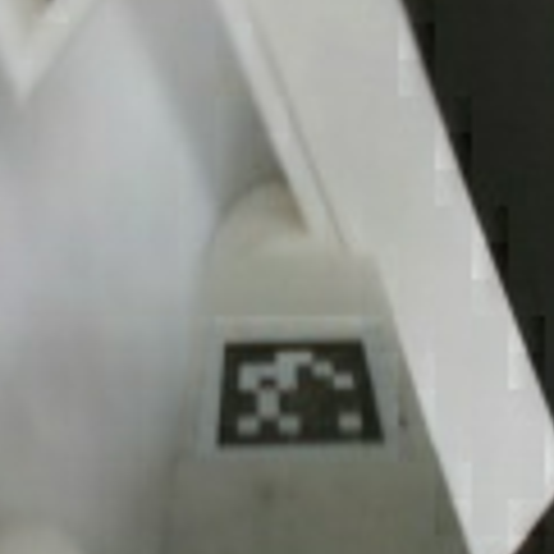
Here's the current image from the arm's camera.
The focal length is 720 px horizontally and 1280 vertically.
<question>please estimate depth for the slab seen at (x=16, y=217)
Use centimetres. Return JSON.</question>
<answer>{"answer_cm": 14.9}</answer>
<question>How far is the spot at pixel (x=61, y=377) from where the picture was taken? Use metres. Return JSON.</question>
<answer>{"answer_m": 0.155}</answer>
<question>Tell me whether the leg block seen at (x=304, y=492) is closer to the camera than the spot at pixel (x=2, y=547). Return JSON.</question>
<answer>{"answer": true}</answer>
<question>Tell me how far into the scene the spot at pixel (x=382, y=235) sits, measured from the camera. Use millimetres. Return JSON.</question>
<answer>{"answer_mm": 130}</answer>
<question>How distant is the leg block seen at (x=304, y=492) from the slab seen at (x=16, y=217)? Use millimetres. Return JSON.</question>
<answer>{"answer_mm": 94}</answer>
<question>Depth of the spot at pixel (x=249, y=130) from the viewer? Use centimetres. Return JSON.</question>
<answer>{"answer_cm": 15.1}</answer>
